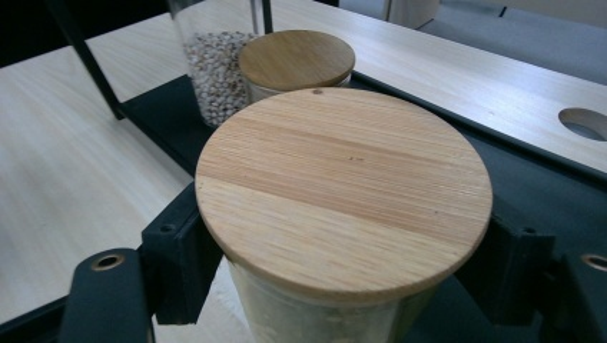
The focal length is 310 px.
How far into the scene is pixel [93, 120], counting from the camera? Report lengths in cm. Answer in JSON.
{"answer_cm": 36.3}

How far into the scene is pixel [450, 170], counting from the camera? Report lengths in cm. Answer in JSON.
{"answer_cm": 7.8}

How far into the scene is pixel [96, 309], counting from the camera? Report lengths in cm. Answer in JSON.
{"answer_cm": 5.2}

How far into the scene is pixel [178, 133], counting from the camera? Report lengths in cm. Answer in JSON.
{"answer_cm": 33.6}

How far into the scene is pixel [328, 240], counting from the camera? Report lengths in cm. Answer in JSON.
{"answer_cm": 6.4}

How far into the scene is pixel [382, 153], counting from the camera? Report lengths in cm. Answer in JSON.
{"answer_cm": 8.2}

